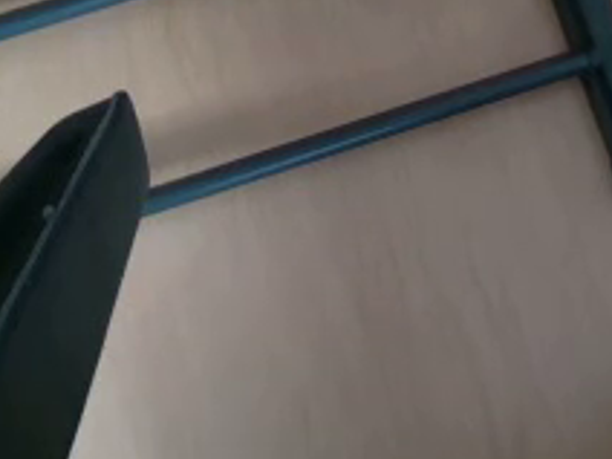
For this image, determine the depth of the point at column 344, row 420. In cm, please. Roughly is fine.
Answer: approx. 73 centimetres
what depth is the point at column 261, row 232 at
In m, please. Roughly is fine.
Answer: approx. 0.74 metres
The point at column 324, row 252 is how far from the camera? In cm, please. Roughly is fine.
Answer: approx. 74 centimetres
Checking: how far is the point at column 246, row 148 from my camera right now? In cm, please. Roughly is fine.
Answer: approx. 75 centimetres
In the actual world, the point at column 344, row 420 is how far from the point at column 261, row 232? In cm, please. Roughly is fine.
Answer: approx. 16 centimetres
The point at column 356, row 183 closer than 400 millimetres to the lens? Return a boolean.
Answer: false
